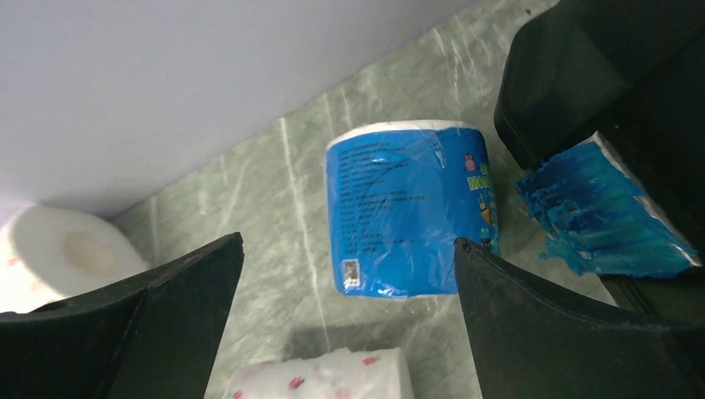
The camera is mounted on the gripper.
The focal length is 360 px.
Given a maximum jaw aperture of 20 cm, is the blue-wrapped paper towel roll at (407, 168) narrow enough to be grasped between the jaws? Answer yes or no.
Answer: Yes.
Would the plain white roll at (66, 253) have to shift to the right or to the left to be centred horizontally in the shot?
Answer: Right.
Which way across the photo must the plain white roll at (66, 253) be dragged so that it reaches the blue-wrapped paper towel roll at (407, 168)? Answer right or left.
Answer: Right.
To reach the blue-wrapped paper towel roll at (407, 168), which vertical direction in the picture must the plain white roll at (66, 253) travel?
Answer: Up.
